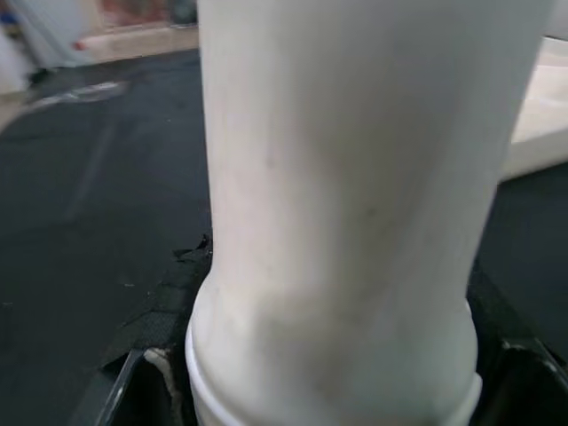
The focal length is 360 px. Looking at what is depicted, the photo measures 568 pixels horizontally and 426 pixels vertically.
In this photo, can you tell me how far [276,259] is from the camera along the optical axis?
2.11 inches

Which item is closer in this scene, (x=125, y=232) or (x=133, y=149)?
(x=125, y=232)

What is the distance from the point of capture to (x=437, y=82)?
0.139 feet

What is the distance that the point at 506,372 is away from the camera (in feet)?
0.20

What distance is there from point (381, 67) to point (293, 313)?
0.118 feet

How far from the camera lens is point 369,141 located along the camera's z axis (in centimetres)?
4.5

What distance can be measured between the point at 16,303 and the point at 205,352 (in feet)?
0.78

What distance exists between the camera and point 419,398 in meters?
0.06

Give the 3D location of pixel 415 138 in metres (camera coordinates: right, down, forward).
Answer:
(0.016, -0.009, 0.045)

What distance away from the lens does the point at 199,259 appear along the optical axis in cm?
7.9

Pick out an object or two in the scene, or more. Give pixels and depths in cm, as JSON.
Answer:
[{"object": "leg", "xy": [355, 222], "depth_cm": 5.0}]

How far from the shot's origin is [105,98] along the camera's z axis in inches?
21.03

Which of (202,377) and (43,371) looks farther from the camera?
(43,371)

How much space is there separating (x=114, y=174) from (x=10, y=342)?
0.599 ft

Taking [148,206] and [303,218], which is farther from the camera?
[148,206]

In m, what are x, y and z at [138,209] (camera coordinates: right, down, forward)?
(-0.121, -0.002, 0.295)

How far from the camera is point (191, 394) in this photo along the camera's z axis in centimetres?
6.2

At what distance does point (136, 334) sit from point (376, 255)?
0.140ft
